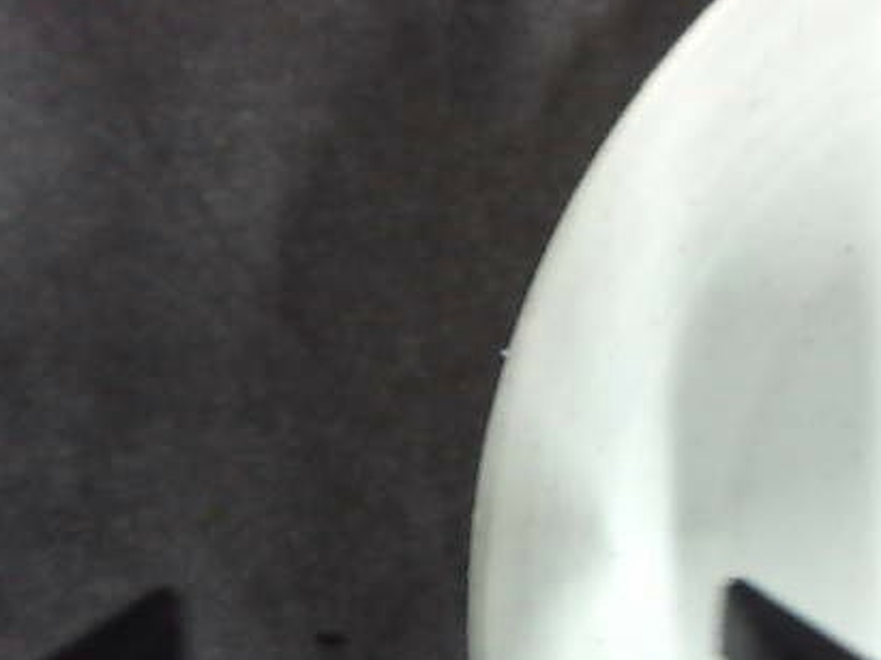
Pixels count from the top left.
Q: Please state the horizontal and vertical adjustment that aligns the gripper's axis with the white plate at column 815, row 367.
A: 5.2 centimeters to the right, then 2.2 centimeters up
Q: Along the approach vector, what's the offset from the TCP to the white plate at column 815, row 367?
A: 3.0 centimeters
